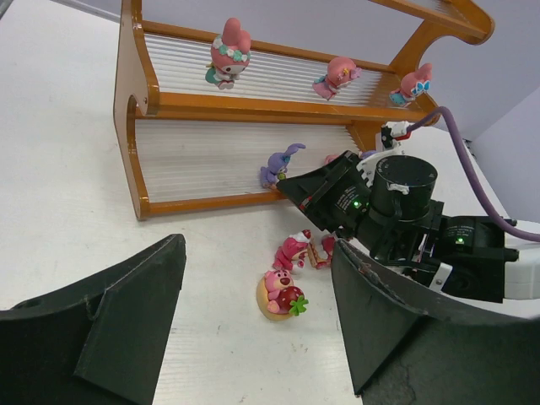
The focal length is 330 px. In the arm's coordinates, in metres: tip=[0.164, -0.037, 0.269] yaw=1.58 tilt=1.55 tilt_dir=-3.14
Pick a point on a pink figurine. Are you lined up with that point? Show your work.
Pink figurine: at (231, 55)
Where the gripper would land if it went straight down: (162, 364)
Gap right in the picture ~ -0.017 m (measured parallel to the ground, though from here the point appears right of the landing spot)
Gap up in the picture ~ 0.254 m
Picture right, in the arm's axes = (cos(yaw), sin(yaw)) = (cos(1.58), sin(1.58)) = (-0.009, 1.000)
Picture up, in the arm's axes = (-sin(yaw), cos(yaw)) = (-1.000, -0.009)
Move = gap right * picture right + gap up * picture up = -0.017 * (-0.009, 1.000) + 0.254 * (-1.000, -0.009) = (-0.254, -0.019) m
Goal = tip + move = (0.164, -0.037) + (-0.254, -0.019) = (-0.090, -0.056) m
Length of the move = sqrt((-0.254)**2 + (-0.019)**2) = 0.255 m
Lined up (within 0.02 m)? 0.255 >= 0.02, so no
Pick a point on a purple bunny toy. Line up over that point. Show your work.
Purple bunny toy: at (278, 162)
Where the gripper would land if it went straight down: (162, 364)
Gap right in the picture ~ 0.104 m
Gap up in the picture ~ 0.280 m
Picture right, in the arm's axes = (cos(yaw), sin(yaw)) = (cos(1.58), sin(1.58)) = (-0.009, 1.000)
Picture up, in the arm's axes = (-sin(yaw), cos(yaw)) = (-1.000, -0.009)
Move = gap right * picture right + gap up * picture up = 0.104 * (-0.009, 1.000) + 0.280 * (-1.000, -0.009) = (-0.281, 0.101) m
Goal = tip + move = (0.164, -0.037) + (-0.281, 0.101) = (-0.117, 0.064) m
Length of the move = sqrt((-0.281)**2 + 0.101**2) = 0.299 m
Lined up before moving (within 0.02 m)? 0.299 >= 0.02, so no
